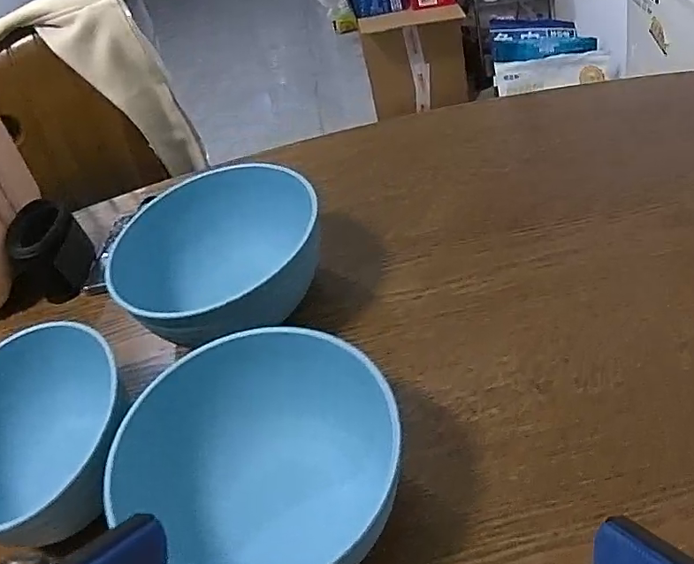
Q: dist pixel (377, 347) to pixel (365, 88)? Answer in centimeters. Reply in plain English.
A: Measured point to point, pixel (377, 347) and pixel (365, 88) are 196.7 centimeters apart.
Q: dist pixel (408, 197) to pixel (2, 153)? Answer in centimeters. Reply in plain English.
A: Measured point to point, pixel (408, 197) and pixel (2, 153) are 36.6 centimeters apart.
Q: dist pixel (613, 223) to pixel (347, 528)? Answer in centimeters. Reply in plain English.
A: Measured point to point, pixel (613, 223) and pixel (347, 528) are 28.6 centimeters apart.
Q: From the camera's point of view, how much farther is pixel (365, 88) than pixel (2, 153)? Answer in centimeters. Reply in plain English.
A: Depth-wise, pixel (365, 88) exceeds pixel (2, 153) by 170.7 centimeters.
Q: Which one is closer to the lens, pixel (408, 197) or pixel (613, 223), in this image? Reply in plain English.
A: Between pixel (408, 197) and pixel (613, 223), the lens is nearest to pixel (613, 223).
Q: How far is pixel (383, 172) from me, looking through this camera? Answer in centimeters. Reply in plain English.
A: Pixel (383, 172) appears at a camera distance of 54.5 centimeters.
